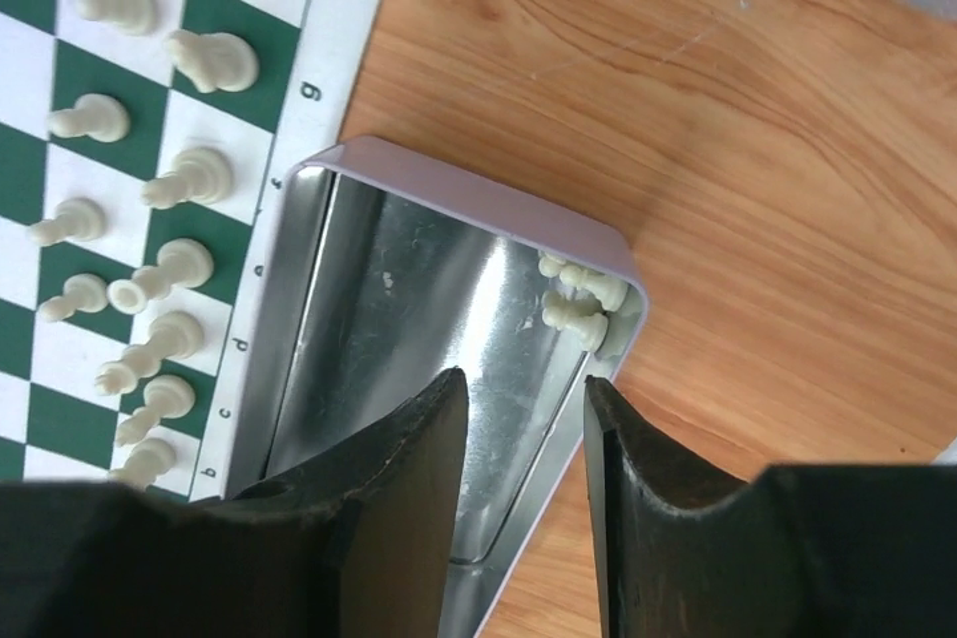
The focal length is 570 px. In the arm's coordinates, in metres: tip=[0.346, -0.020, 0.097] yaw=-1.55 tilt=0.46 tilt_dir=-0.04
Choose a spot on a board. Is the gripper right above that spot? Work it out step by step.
Board: pixel (60, 56)
Going straight down, the gripper lands at: (527, 277)
Error right in the picture: about -0.155 m
Error up in the picture: about 0.082 m
Picture right, in the arm's axes = (cos(yaw), sin(yaw)) = (cos(-1.55), sin(-1.55)) = (0.021, -1.000)
Picture up, in the arm's axes = (-sin(yaw), cos(yaw)) = (1.000, 0.021)
Move = error right * picture right + error up * picture up = -0.155 * (0.021, -1.000) + 0.082 * (1.000, 0.021) = (0.079, 0.157) m
Target = tip + move = (0.346, -0.020) + (0.079, 0.157) = (0.425, 0.137) m
Length of the move = sqrt(0.079^2 + 0.157^2) = 0.176 m
Lined up (within 0.02 m)? 0.176 >= 0.02, so no
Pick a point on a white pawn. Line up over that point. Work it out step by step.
White pawn: pixel (185, 265)
Going straight down, the gripper lands at: (527, 277)
Error right in the picture: about -0.128 m
Error up in the picture: about 0.011 m
Picture right, in the arm's axes = (cos(yaw), sin(yaw)) = (cos(-1.55), sin(-1.55)) = (0.021, -1.000)
Picture up, in the arm's axes = (-sin(yaw), cos(yaw)) = (1.000, 0.021)
Move = error right * picture right + error up * picture up = -0.128 * (0.021, -1.000) + 0.011 * (1.000, 0.021) = (0.008, 0.128) m
Target = tip + move = (0.346, -0.020) + (0.008, 0.128) = (0.354, 0.108) m
Length of the move = sqrt(0.008^2 + 0.128^2) = 0.128 m
Lined up to begin with (within 0.02 m)? 0.128 >= 0.02, so no
